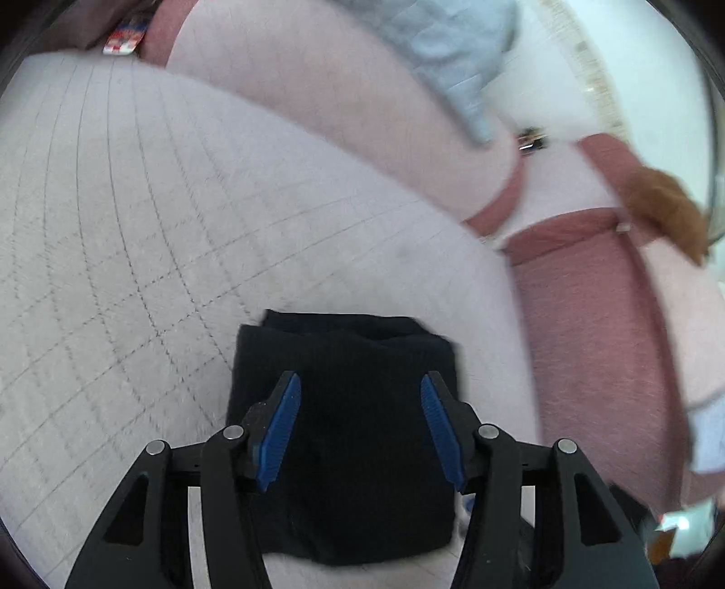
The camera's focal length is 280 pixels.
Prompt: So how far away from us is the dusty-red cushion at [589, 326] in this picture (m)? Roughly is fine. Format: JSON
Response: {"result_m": 0.48}

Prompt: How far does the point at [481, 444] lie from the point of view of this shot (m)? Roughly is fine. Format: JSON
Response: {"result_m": 0.07}

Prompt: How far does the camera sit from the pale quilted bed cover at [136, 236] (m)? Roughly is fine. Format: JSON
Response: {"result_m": 0.16}

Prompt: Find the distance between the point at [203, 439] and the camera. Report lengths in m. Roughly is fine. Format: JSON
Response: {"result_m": 0.14}

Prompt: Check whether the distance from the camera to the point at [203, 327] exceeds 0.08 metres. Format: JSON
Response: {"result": true}

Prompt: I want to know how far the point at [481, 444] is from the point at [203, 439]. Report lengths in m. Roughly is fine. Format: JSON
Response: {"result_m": 0.16}

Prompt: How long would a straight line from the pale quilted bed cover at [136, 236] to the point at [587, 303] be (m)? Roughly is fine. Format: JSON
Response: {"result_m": 0.78}

